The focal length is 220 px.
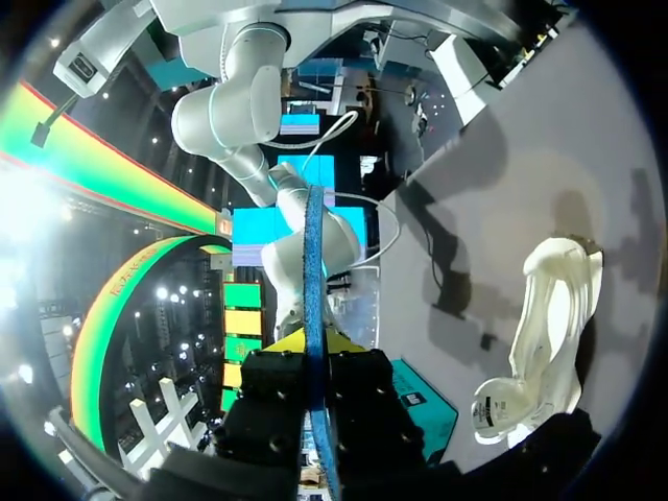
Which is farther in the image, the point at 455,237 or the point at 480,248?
the point at 455,237

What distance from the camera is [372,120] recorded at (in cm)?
288.7

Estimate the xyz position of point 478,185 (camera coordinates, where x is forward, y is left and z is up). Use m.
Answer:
(0.334, -0.288, 0.123)

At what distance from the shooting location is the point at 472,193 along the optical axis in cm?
35.5

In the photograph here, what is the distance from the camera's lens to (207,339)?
5.64 meters

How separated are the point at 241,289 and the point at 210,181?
11.239 feet

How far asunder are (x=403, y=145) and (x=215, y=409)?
819.6 centimetres

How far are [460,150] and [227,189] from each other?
671.2 centimetres

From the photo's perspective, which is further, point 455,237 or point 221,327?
point 221,327

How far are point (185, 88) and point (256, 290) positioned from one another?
603.4cm

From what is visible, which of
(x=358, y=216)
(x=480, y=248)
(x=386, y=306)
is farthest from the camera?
(x=358, y=216)

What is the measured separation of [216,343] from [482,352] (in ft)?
23.84

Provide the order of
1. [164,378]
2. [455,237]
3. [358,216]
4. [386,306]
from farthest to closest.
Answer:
[164,378] > [358,216] > [386,306] > [455,237]

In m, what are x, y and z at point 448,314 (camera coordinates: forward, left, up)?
(0.441, -0.282, -0.150)

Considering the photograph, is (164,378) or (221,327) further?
(221,327)

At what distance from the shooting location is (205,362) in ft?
17.39

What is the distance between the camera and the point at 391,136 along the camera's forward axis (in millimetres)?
2438

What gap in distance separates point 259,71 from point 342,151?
7.843 ft

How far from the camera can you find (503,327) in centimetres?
26.3

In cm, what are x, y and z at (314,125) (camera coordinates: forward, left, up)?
(232.3, 13.9, 146.9)

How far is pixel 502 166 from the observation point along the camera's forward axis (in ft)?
0.85

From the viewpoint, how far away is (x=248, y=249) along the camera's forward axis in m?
2.22

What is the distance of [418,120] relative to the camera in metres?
1.77
